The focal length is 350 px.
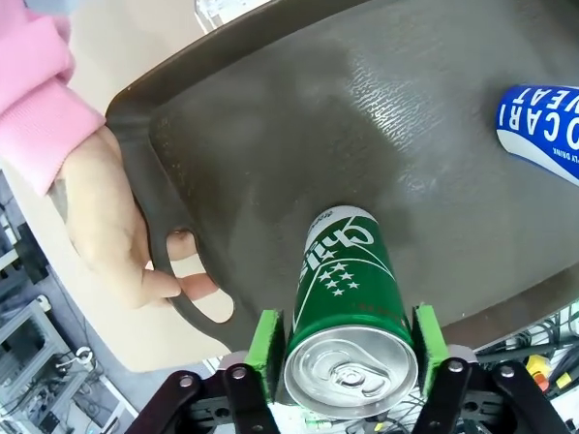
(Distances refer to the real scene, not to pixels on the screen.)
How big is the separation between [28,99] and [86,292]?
0.503 meters

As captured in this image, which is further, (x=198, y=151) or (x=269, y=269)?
(x=269, y=269)

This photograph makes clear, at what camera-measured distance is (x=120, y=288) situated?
0.624ft

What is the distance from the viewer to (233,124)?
0.235 m

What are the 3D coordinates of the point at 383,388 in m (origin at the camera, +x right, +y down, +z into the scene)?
(0.034, 0.062, 0.114)

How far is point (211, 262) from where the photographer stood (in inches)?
10.77

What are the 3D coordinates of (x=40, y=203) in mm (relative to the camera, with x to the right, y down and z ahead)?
(-433, -23, 500)

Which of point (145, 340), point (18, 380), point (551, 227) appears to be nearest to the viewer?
point (551, 227)

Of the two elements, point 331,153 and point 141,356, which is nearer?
point 331,153

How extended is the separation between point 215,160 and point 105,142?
0.268 ft

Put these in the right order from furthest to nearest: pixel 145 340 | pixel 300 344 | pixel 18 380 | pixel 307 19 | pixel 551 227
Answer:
pixel 18 380, pixel 145 340, pixel 551 227, pixel 307 19, pixel 300 344

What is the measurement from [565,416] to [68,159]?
44.70 inches

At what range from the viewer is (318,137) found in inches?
9.09

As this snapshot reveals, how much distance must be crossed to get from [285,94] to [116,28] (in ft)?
1.077

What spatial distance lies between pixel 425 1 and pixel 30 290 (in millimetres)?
2453

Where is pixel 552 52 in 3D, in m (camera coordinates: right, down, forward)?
(0.189, -0.119, 0.181)

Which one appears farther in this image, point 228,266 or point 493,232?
point 228,266

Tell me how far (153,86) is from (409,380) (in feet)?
0.720

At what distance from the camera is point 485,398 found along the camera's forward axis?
0.277 feet

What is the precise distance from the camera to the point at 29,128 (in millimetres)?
155

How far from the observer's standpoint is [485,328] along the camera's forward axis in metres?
0.241

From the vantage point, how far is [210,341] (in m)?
0.553

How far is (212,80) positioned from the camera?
0.226m
